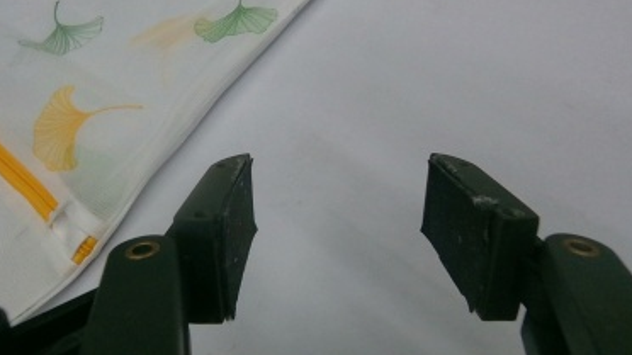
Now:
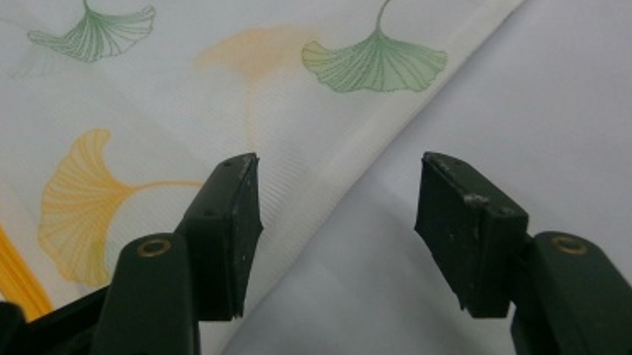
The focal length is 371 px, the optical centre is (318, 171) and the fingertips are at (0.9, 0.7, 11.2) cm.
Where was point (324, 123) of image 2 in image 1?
[205, 62]
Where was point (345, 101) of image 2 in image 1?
[217, 46]
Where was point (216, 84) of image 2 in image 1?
[143, 54]
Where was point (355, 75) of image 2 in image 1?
[223, 31]
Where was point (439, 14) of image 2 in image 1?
out of view
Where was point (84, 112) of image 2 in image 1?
[58, 81]
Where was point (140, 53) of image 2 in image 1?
[94, 45]
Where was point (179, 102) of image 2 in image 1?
[119, 68]
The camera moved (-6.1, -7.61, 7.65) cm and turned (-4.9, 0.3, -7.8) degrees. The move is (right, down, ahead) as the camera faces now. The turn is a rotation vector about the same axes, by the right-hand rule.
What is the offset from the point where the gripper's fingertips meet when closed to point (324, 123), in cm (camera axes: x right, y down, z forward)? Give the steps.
Same point in image 1: (205, 62)
Lens distortion: small
With the camera's turn undone = (205, 62) rotated by (4.9, -0.3, 7.8) degrees = (218, 11)
Parallax in y = 11 - 123 = -112 px
Pixels from centre = 11 - 171 = -160 px
Depth = (focal length · move down - pixels from centre · move ahead) / parallax = (371 · (-7.61) - (-160) · 7.65) / (-112) = (-2823.31 - (-1224)) / (-112) = -1599.31 / (-112) = 14.3 cm
Right of the camera = (x - centre x) · depth / focal length = (324 - 318) · 14.3 / 371 = 0.2 cm
Down from the camera = (y - centre y) · depth / focal length = (123 - 171) · 14.3 / 371 = -1.9 cm
From the fingertips = (right, down, depth) - fingertips = (0.2, -1.9, 14.3) - (0.9, 0.7, 11.2) = (-0.7, -2.6, 3.1) cm
Between the fingers? no
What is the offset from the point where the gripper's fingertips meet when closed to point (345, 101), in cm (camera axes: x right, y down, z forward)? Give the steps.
Same point in image 1: (217, 46)
Lens distortion: small
With the camera's turn undone = (217, 46) rotated by (4.9, -0.3, 7.8) degrees = (232, -4)
Parallax in x = 232 - 345 = -113 px
Pixels from centre = 232 - 318 = -86 px
Depth = (focal length · move right - pixels from centre · move ahead) / parallax = (371 · (-6.1) - (-86) · 7.65) / (-113) = (-2263.1 - (-657.9)) / (-113) = -1605.2 / (-113) = 14.2 cm
Right of the camera = (x - centre x) · depth / focal length = (345 - 318) · 14.2 / 371 = 1.0 cm
Down from the camera = (y - centre y) · depth / focal length = (101 - 171) · 14.2 / 371 = -2.7 cm
From the fingertips = (right, down, depth) - fingertips = (1.0, -2.7, 14.2) - (0.9, 0.7, 11.2) = (0.1, -3.4, 3.0) cm
Between the fingers? no
